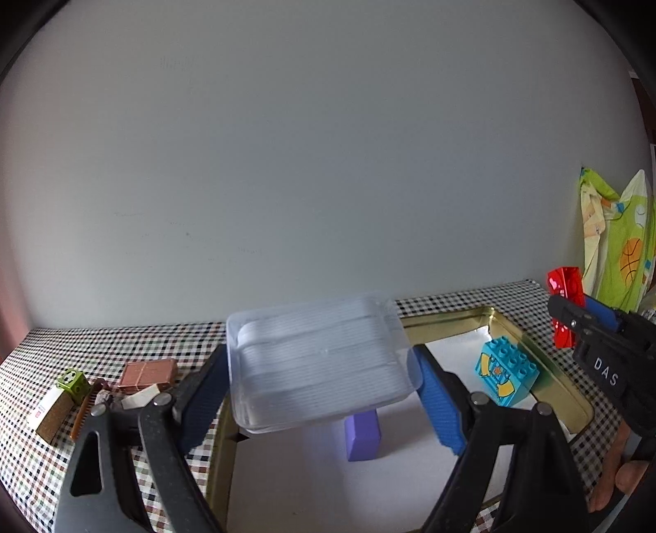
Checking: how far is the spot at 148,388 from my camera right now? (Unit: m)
Approximately 0.183 m.

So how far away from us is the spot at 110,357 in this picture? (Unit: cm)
Looks like 24.0 cm.

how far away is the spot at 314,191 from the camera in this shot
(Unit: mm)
Somewhere near 302 mm.

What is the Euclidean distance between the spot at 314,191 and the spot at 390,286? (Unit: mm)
Roughly 177 mm.

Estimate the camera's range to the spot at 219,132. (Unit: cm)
Approximately 25.6 cm.

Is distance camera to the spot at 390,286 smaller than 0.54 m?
yep

